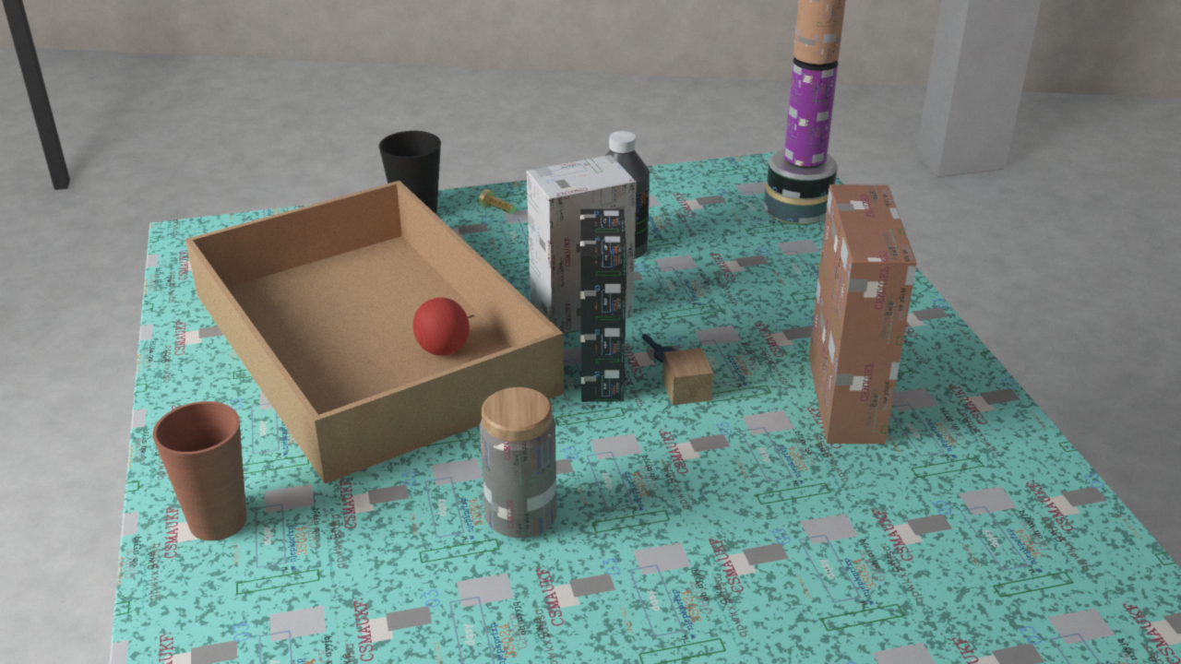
What is the depth value of point (436, 189)? In m, please. Roughly is fine. Just the number.
1.6

Tell me how far into the scene the box near (860, 313) sits, measured from the camera. In m, please. Roughly is fine. Just the number.
1.1

From this vantage point, how far off is the key near (657, 348)? In m, please. Roughly is fine. Just the number.
1.3

Could you estimate how far the cup near (413, 163) is from the camera? In m, please. Roughly is fine. Just the number.
1.5

Farther one, point (501, 373) or the can near (809, 114)?
can near (809, 114)

